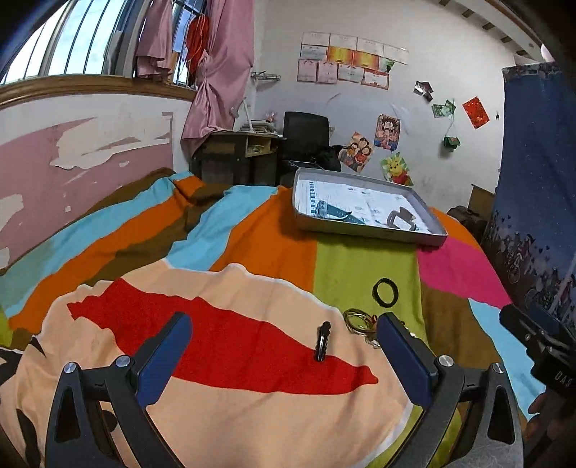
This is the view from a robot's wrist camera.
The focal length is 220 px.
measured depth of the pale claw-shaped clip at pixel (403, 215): 40.3 cm
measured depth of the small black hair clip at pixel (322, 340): 26.1 cm
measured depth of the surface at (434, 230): 43.8 cm
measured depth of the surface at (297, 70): 172.7 cm
